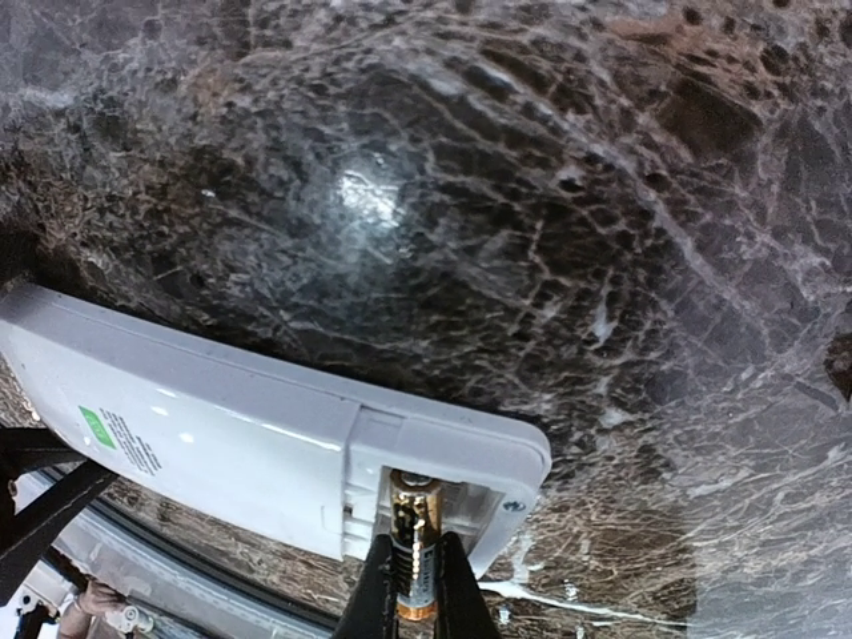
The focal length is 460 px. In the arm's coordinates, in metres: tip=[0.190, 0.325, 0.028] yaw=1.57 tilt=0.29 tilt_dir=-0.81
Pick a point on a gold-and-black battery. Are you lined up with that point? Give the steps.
Gold-and-black battery: at (416, 566)
Spot straight below the gripper: (415, 551)
Error right in the image ≈ 0.002 m
Error up in the image ≈ 0.008 m (as if seen from straight overhead; perspective puts the point's pixel below the landing spot)
Image right, in the arm's axes = (cos(yaw), sin(yaw)) = (cos(1.57), sin(1.57)) = (0.001, 1.000)
Image up, in the arm's axes = (-sin(yaw), cos(yaw)) = (-1.000, 0.001)
Move = error right * image right + error up * image up = 0.002 * (0.001, 1.000) + 0.008 * (-1.000, 0.001) = (-0.008, 0.002) m
Goal = tip + move = (0.190, 0.325) + (-0.008, 0.002) = (0.182, 0.327) m
Length of the move = sqrt((-0.008)^2 + 0.002^2) = 0.008 m
Lined up (within 0.02 m)? 0.008 < 0.02, so yes
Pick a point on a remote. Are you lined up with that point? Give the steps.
Remote: at (228, 446)
Spot straight below the gripper: (415, 551)
Error right in the image ≈ -0.035 m
Error up in the image ≈ 0.032 m
Image right, in the arm's axes = (cos(yaw), sin(yaw)) = (cos(1.57), sin(1.57)) = (0.001, 1.000)
Image up, in the arm's axes = (-sin(yaw), cos(yaw)) = (-1.000, 0.001)
Move = error right * image right + error up * image up = -0.035 * (0.001, 1.000) + 0.032 * (-1.000, 0.001) = (-0.032, -0.035) m
Goal = tip + move = (0.190, 0.325) + (-0.032, -0.035) = (0.158, 0.290) m
Length of the move = sqrt((-0.032)^2 + (-0.035)^2) = 0.047 m
Lined up (within 0.02 m)? 0.047 >= 0.02, so no
